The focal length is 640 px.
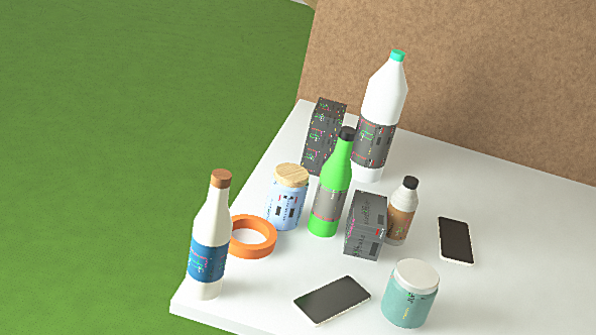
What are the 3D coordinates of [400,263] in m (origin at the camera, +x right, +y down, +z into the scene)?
(0.176, 0.165, 1.085)

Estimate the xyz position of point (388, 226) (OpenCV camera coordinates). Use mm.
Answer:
(182, 119, 1270)

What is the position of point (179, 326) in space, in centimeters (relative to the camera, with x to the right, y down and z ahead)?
(-40.6, 54.5, 223.0)

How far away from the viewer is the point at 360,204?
124.7 cm

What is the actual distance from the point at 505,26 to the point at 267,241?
0.834m

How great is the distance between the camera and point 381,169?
1468mm

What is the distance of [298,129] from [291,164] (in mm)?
393

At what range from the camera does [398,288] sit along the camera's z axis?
1.059 m

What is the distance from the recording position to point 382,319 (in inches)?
43.34

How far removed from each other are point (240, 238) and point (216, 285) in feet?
0.565

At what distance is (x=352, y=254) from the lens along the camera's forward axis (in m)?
1.229

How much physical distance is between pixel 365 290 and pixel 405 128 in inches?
27.75

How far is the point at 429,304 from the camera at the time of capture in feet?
3.497

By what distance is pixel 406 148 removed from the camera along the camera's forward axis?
65.10 inches

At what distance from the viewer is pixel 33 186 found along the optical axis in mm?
2724

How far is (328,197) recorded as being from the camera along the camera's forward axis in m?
1.214

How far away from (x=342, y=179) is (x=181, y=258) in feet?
4.816

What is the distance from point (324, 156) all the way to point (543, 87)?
24.52 inches
